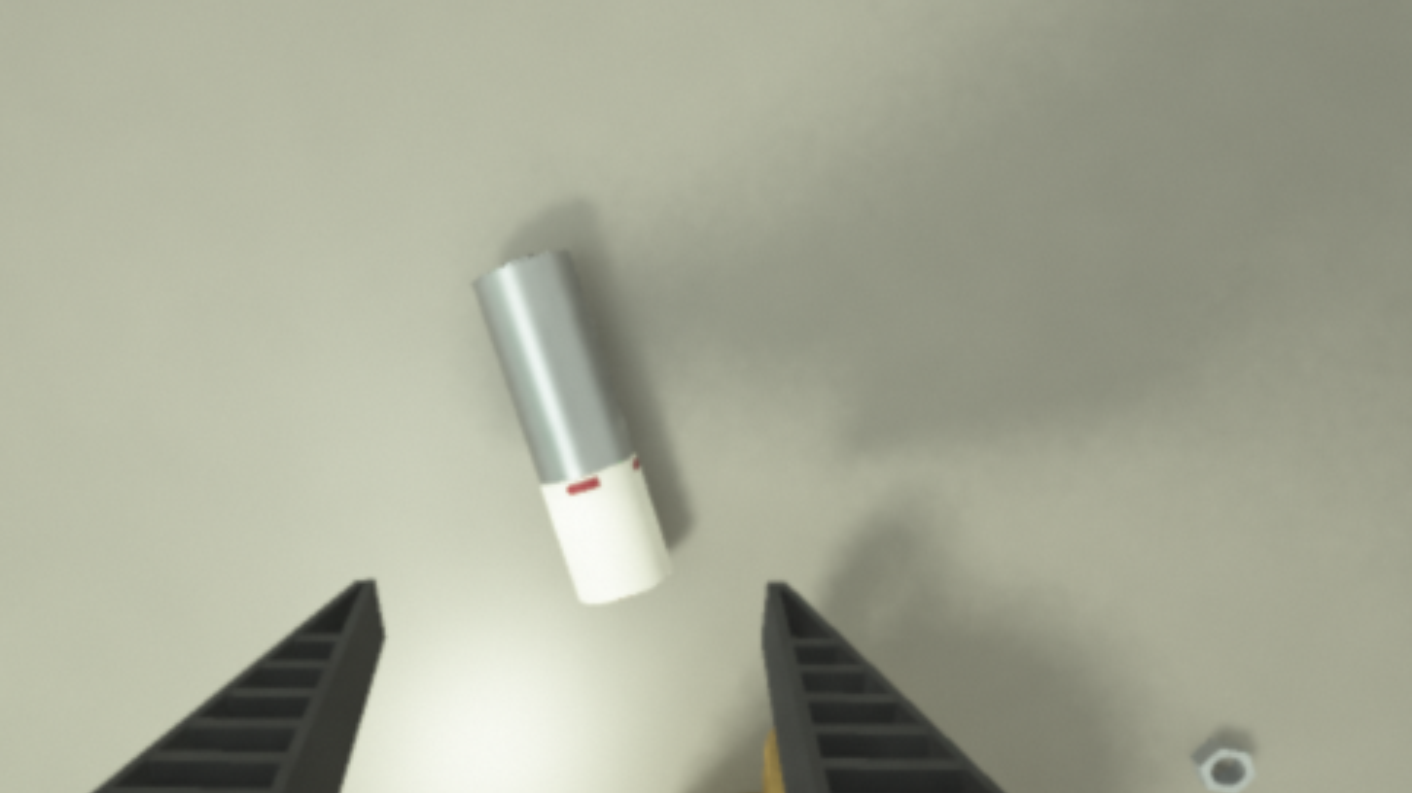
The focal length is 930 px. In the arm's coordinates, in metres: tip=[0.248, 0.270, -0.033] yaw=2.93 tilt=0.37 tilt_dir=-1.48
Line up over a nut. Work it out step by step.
Nut: at (1232, 774)
Going straight down, the gripper lands at: (594, 567)
Offset right in the picture ≈ 0.135 m
Offset up in the picture ≈ -0.046 m
Picture right, in the arm's axes = (cos(yaw), sin(yaw)) = (cos(2.93), sin(2.93)) = (-0.978, 0.210)
Picture up, in the arm's axes = (-sin(yaw), cos(yaw)) = (-0.210, -0.978)
Move = offset right * picture right + offset up * picture up = 0.135 * (-0.978, 0.210) + (-0.046) * (-0.210, -0.978) = (-0.122, 0.073) m
New position = tip + move = (0.248, 0.270) + (-0.122, 0.073) = (0.126, 0.343) m
Length of the move = sqrt((-0.122)^2 + 0.073^2) = 0.142 m
Already lined up (within 0.02 m)? 0.142 >= 0.02, so no
